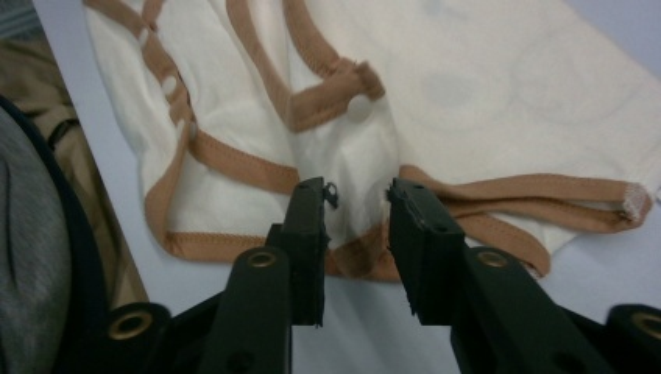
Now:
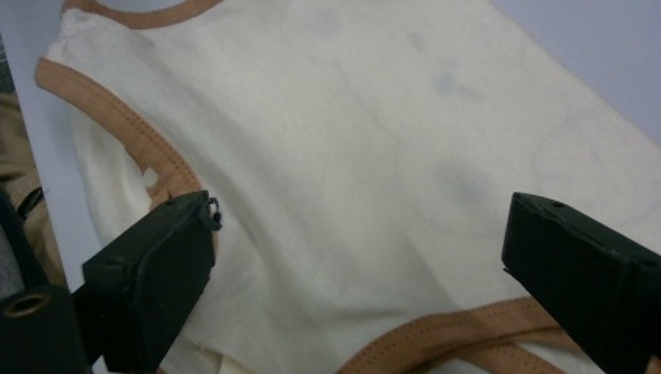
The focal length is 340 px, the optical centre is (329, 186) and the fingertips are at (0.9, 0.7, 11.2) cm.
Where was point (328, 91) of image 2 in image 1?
[326, 13]
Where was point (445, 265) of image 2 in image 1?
[429, 154]
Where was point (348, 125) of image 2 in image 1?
[344, 42]
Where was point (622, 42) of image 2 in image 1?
out of view
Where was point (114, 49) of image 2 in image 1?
out of view
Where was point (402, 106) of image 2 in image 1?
[394, 25]
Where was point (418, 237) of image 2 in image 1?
[406, 132]
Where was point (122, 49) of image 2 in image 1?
out of view
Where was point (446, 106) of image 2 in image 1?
[433, 25]
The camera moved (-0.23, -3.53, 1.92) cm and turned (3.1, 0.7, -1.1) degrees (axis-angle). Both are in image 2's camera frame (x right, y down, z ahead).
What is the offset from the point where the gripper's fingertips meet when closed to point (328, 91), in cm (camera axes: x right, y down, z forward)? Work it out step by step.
Match in image 1: (326, 13)
Lens distortion: small
Without the rotation = (326, 13) rotated by (-3.1, -0.7, 1.1) degrees = (325, 35)
Parallax in y = 35 - 91 = -56 px
Pixels from centre = 35 - 186 = -151 px
Depth = (focal length · move down - pixels from centre · move ahead) / parallax = (340 · (-3.53) - (-151) · 1.92) / (-56) = (-1200.2 - (-289.92)) / (-56) = -910.28 / (-56) = 16.3 cm
Right of the camera = (x - centre x) · depth / focal length = (328 - 329) · 16.3 / 340 = 0.0 cm
Down from the camera = (y - centre y) · depth / focal length = (91 - 186) · 16.3 / 340 = -4.6 cm
From the fingertips = (right, down, depth) - fingertips = (0.0, -4.6, 16.3) - (0.9, 0.7, 11.2) = (-0.9, -5.3, 5.1) cm
Would the fingertips close on that exact spot? no
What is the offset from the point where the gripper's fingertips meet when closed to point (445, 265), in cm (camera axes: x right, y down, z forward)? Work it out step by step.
Match in image 1: (429, 154)
Lens distortion: small
Without the rotation = (429, 154) rotated by (-3.1, -0.7, 1.1) degrees = (425, 174)
Parallax in y = 174 - 265 = -91 px
Pixels from centre = 174 - 186 = -12 px
Depth = (focal length · move down - pixels from centre · move ahead) / parallax = (340 · (-3.53) - (-12) · 1.92) / (-91) = (-1200.2 - (-23.04)) / (-91) = -1177.16 / (-91) = 12.9 cm
Right of the camera = (x - centre x) · depth / focal length = (445 - 329) · 12.9 / 340 = 4.4 cm
Down from the camera = (y - centre y) · depth / focal length = (265 - 186) · 12.9 / 340 = 3.0 cm
From the fingertips = (right, down, depth) - fingertips = (4.4, 3.0, 12.9) - (0.9, 0.7, 11.2) = (3.5, 2.3, 1.7) cm
Would the fingertips close on that exact spot? no
